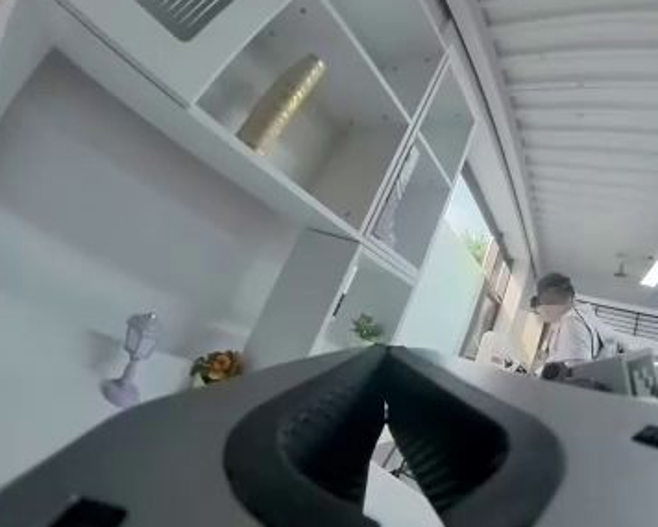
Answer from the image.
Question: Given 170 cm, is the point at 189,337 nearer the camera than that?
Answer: Yes

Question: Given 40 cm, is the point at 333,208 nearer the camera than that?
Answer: No

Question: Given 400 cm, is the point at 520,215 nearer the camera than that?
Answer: Yes

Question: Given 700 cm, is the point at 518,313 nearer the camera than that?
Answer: Yes

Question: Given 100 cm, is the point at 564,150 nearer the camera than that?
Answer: No

